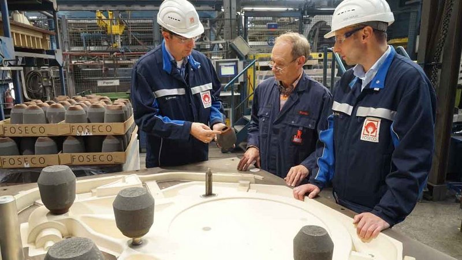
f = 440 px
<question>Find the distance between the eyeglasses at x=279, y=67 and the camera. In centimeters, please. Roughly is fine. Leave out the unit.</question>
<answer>210</answer>
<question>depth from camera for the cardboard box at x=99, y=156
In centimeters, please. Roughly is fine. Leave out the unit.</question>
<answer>271</answer>
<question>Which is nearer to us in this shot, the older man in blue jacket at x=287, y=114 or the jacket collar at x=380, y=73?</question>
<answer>jacket collar</answer>
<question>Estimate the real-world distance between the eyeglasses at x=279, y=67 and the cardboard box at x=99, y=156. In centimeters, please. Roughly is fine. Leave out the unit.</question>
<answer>129</answer>
